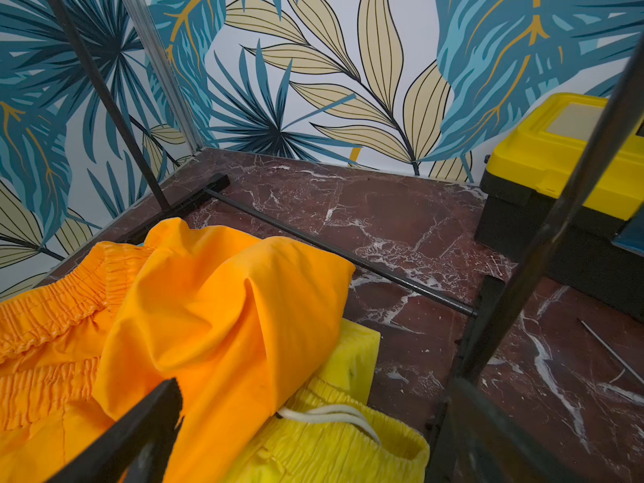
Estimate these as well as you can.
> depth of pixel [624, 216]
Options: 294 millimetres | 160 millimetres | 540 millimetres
294 millimetres
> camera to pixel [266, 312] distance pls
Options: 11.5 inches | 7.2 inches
7.2 inches
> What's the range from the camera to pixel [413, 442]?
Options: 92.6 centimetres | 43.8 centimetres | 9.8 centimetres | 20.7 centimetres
20.7 centimetres
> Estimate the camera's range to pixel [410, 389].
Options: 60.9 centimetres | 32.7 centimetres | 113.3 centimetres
32.7 centimetres
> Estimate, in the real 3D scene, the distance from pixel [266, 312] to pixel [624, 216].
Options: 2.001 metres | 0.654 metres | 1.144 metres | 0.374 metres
0.374 metres
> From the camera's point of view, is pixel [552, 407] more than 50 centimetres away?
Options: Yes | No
No
